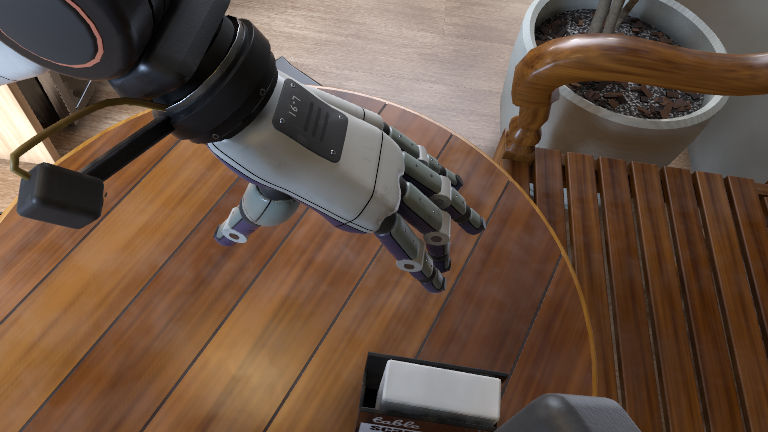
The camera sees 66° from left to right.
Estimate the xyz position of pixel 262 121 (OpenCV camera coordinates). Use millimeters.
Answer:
(-58, -45, 283)

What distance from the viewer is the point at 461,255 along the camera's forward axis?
69.6cm

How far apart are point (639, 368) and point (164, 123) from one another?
2.979 ft

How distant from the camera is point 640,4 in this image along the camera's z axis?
1549 mm

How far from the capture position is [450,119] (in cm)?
181.0

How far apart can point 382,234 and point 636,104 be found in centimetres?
126.6

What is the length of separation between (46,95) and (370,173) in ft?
5.029

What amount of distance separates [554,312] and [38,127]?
1.361m

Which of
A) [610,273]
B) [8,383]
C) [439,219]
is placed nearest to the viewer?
[439,219]

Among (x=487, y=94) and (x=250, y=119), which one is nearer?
(x=250, y=119)

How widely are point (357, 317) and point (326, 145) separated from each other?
37.2cm

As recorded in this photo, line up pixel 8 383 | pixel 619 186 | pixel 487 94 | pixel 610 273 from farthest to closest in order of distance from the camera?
pixel 487 94
pixel 619 186
pixel 610 273
pixel 8 383

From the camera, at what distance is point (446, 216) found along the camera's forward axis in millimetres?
362

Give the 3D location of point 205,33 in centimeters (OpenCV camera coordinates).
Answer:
(-7.8, -8.0, 26.1)

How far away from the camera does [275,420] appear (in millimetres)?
579

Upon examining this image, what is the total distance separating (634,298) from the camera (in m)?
1.027

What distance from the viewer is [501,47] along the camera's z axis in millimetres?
2003

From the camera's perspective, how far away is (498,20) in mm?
2075

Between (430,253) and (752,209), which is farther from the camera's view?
(752,209)

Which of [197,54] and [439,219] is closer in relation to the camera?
[197,54]

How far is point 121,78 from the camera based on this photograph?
252 mm

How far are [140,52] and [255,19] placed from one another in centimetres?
184.7

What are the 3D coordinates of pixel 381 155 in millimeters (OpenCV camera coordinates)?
(-1, -33, 324)
